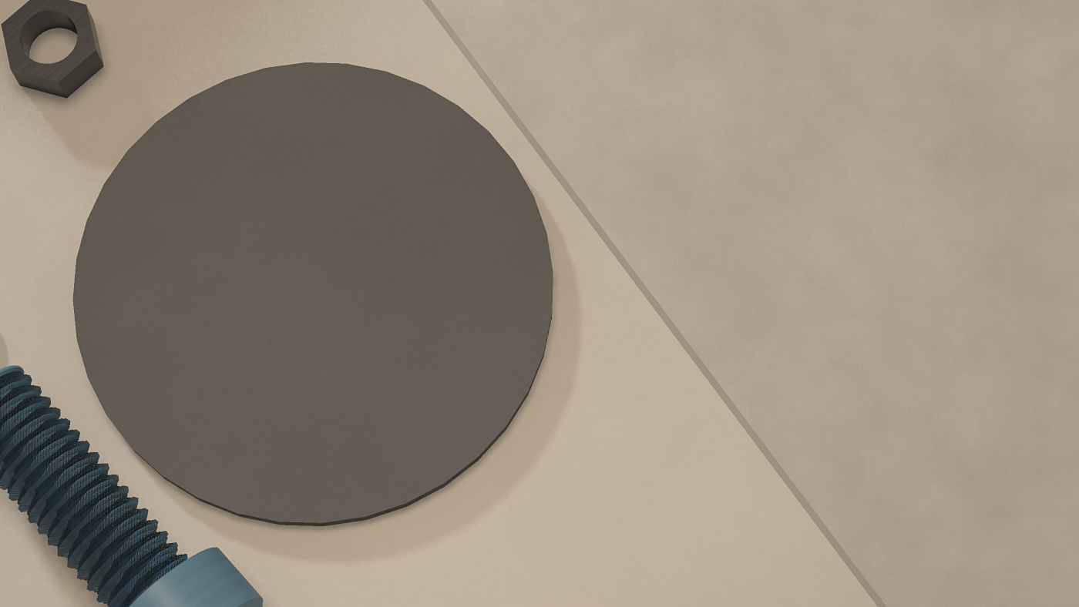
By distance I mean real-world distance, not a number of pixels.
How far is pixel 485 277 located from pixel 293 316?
43 mm

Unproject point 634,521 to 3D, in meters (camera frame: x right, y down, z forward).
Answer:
(0.020, 0.047, 0.476)

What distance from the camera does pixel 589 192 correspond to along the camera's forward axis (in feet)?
3.771

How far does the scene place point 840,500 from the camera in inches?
43.61

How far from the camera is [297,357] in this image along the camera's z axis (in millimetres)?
481

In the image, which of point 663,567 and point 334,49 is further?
point 334,49

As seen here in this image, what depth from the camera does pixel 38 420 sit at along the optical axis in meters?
0.458

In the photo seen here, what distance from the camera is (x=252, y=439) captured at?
476 mm

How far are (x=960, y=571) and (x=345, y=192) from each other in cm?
67.6

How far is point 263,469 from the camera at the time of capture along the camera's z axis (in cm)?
47.4

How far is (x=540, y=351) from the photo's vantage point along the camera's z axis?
0.482 metres

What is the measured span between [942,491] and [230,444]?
69.1cm

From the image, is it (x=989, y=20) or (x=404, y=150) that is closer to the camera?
(x=404, y=150)

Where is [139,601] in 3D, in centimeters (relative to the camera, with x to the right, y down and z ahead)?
(-7.9, 5.9, 43.9)

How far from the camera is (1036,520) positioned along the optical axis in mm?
1106

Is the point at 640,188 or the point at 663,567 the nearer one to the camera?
the point at 663,567

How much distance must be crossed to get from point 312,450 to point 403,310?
0.036 metres
